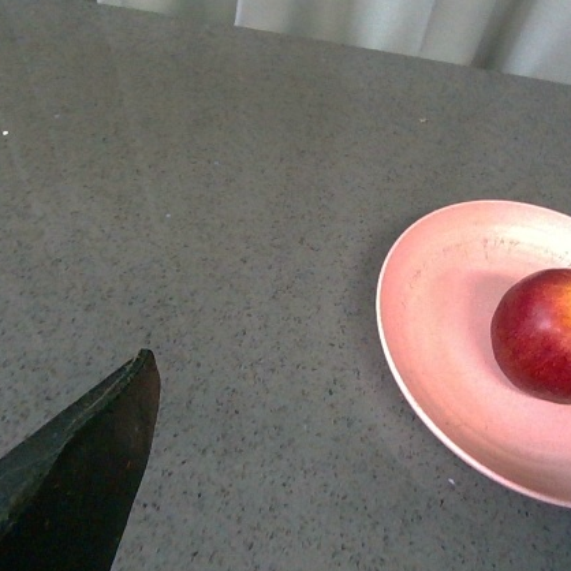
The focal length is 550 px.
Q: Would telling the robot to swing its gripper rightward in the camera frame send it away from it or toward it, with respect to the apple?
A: Toward it
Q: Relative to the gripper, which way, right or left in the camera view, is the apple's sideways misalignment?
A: Right
